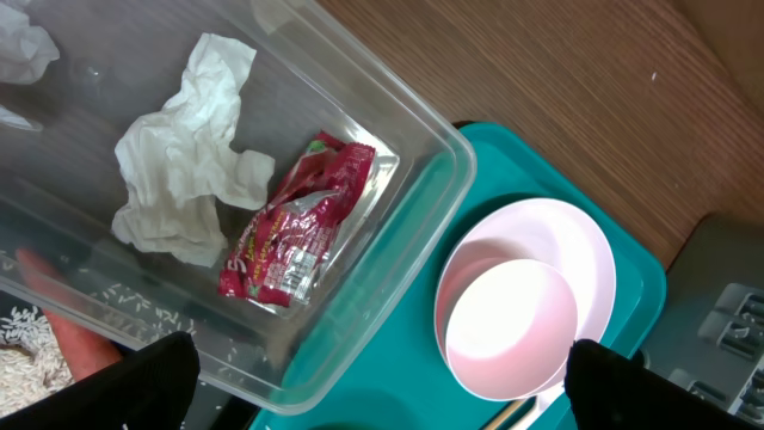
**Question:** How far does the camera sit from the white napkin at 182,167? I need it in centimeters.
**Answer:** 24.2 cm.

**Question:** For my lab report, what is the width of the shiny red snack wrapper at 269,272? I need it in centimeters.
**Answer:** 5.0 cm.

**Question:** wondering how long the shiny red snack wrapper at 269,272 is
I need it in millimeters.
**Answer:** 127 mm.

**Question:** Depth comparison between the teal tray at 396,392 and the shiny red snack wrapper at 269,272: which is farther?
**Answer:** The teal tray.

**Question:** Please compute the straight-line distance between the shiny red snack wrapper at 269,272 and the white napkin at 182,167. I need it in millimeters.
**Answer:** 86 mm.

